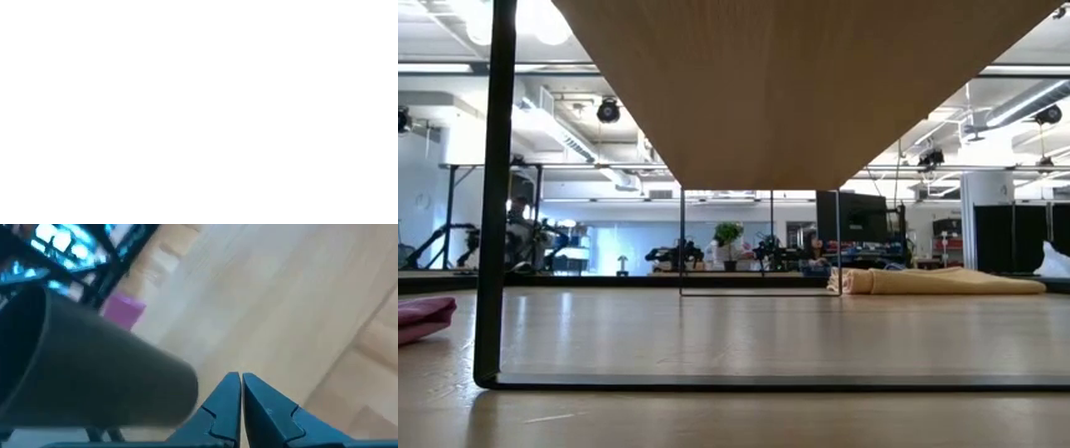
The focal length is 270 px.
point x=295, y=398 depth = 0.17 meters.
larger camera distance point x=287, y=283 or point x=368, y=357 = Point x=368, y=357.
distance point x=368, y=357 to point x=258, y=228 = 0.18 meters.
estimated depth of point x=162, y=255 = 0.57 meters.
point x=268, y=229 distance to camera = 0.24 meters.
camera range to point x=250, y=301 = 0.22 meters.
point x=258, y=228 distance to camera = 0.24 meters.
